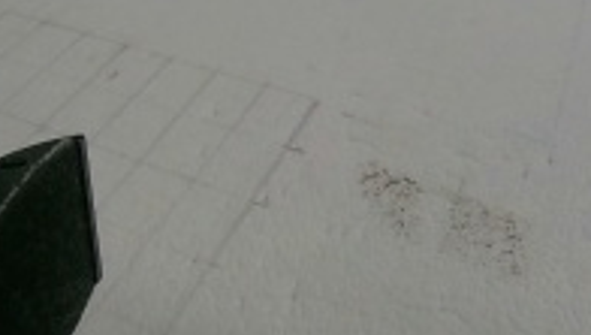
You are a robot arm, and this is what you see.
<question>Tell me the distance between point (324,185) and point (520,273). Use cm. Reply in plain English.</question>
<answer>Just about 6.0 cm.</answer>
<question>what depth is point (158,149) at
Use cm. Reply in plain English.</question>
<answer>Close to 20.8 cm.</answer>
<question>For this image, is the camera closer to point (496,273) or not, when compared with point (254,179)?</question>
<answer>yes</answer>
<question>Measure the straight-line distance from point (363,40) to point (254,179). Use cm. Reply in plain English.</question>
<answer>My estimate is 7.7 cm.</answer>
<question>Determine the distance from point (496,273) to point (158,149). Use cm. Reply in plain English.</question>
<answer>10.8 cm</answer>
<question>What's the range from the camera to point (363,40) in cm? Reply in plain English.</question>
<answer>Estimated at 24.3 cm.</answer>
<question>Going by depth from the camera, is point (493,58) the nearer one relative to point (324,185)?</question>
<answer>no</answer>
